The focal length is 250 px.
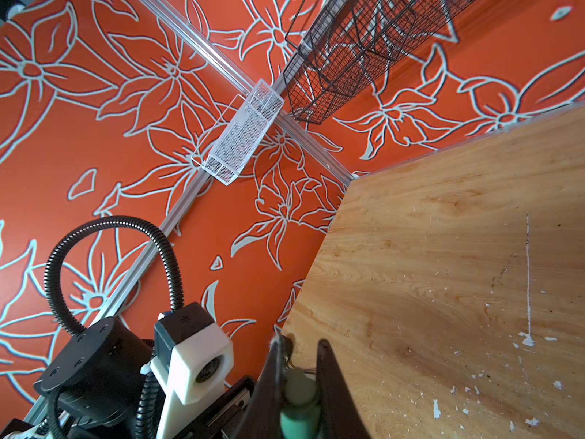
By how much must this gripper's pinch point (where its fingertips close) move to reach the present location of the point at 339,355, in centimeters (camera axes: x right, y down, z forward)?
(9.6, 21.4, 41.8)

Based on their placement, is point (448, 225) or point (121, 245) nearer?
point (448, 225)

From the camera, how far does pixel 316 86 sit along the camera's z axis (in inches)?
25.91

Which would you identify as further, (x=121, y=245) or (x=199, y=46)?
(x=199, y=46)

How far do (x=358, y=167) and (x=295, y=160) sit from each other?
0.225 m

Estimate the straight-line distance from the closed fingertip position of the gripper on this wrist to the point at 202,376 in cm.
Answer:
7.9

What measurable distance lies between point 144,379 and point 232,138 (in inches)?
21.22

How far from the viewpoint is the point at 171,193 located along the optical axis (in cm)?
69.4

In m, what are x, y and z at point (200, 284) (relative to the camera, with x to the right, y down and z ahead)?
(-0.260, 0.170, 0.708)

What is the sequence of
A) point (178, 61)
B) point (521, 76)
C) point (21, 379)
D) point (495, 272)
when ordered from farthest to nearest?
1. point (178, 61)
2. point (21, 379)
3. point (521, 76)
4. point (495, 272)

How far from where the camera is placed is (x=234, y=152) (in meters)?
0.627

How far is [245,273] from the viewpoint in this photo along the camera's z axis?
76.5 cm

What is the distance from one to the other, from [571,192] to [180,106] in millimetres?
857

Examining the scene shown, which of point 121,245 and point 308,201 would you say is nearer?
point 121,245

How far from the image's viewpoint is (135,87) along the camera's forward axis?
2.210 ft

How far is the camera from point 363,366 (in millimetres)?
450

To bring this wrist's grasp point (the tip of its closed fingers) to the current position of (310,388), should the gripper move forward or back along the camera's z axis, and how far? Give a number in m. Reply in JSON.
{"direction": "back", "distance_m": 0.021}

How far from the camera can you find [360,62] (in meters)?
0.530

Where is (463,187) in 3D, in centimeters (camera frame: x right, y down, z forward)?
(34.2, -6.0, 47.5)

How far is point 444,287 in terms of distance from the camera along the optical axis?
402mm

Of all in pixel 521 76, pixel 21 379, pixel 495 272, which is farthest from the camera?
pixel 21 379

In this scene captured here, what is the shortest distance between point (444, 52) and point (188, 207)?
683 mm

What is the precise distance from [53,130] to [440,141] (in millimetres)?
939

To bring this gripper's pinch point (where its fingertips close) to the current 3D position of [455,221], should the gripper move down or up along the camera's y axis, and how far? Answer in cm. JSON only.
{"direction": "up", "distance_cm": 4.5}

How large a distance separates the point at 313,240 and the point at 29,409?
0.773m

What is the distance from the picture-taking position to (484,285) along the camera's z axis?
0.354 m

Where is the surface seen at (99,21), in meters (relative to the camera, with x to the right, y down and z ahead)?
(-0.505, -0.487, 0.649)
